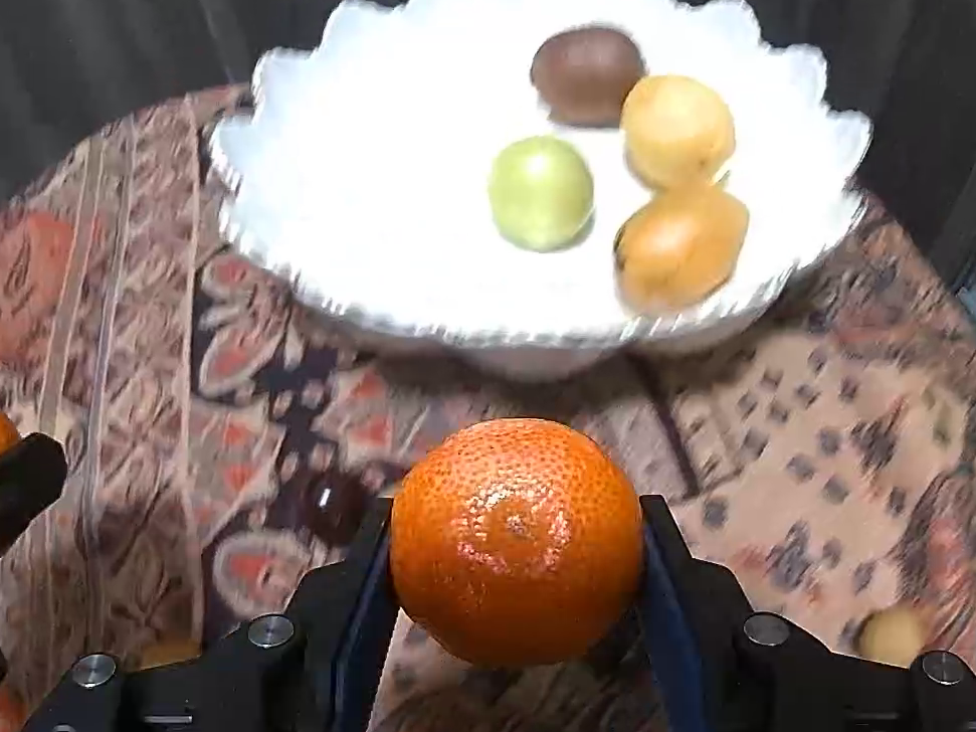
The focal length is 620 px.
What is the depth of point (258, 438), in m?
0.227
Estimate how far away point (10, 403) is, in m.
0.236
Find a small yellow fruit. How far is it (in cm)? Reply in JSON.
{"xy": [892, 635], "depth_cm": 15.1}
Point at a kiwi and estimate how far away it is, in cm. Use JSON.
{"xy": [588, 72], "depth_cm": 28.9}
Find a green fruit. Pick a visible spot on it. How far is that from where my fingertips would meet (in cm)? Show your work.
Where the fingertips would meet: at (521, 520), depth: about 12.9 cm
Green fruit: at (540, 193), depth: about 24.5 cm
Forward = object depth - fingertip depth = 24.5 - 12.9 = 11.6 cm
Right of the fingertips: about 0.9 cm
Down from the fingertips: about -9.9 cm
Straight-line distance = sqrt(forward^2 + right^2 + down^2) = sqrt(11.6^2 + 0.9^2 + (-9.9)^2) = 15.3 cm
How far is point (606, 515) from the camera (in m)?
0.095
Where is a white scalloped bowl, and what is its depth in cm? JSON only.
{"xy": [347, 181], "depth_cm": 28.9}
